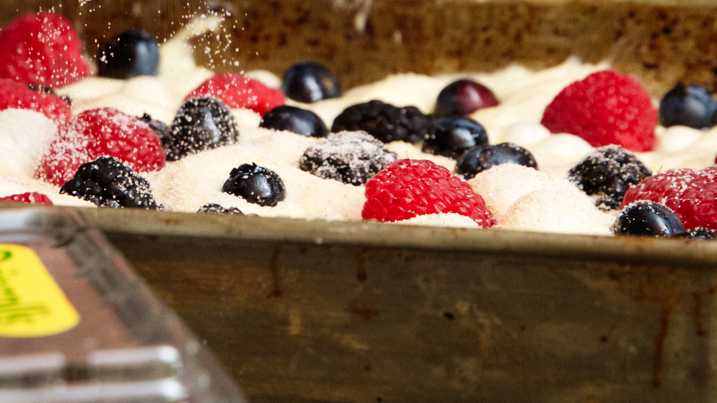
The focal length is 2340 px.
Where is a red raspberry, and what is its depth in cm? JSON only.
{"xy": [705, 192], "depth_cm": 40.2}
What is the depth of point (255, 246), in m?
0.349
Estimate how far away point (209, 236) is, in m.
0.349
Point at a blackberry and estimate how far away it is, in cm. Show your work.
Location: (385, 121)
Edges: (336, 118), (431, 126)
Size in pixels = √((431 - 336)² + (126 - 118)²) = 95 px
Actual size ≈ 1.9 cm
Distance from the camera = focal length × actual size / size in pixels = 2340 × 1.9 / 95 = 46.8 cm
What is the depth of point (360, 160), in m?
0.427
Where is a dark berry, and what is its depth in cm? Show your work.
Location: (111, 186)
Edges: (73, 178), (160, 206)
Size in pixels = √((160 - 73)² + (206 - 178)²) = 91 px
Actual size ≈ 1.6 cm
Distance from the camera = focal length × actual size / size in pixels = 2340 × 1.6 / 91 = 41.1 cm
